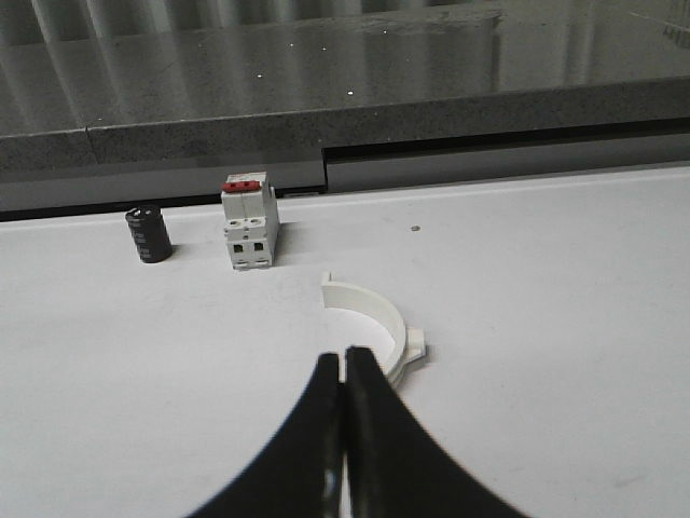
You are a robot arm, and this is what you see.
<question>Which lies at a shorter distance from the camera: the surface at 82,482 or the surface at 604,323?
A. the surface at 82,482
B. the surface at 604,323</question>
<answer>A. the surface at 82,482</answer>
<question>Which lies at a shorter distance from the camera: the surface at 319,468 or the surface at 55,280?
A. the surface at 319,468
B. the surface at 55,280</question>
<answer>A. the surface at 319,468</answer>
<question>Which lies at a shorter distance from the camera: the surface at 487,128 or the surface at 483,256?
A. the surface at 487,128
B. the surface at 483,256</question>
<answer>B. the surface at 483,256</answer>
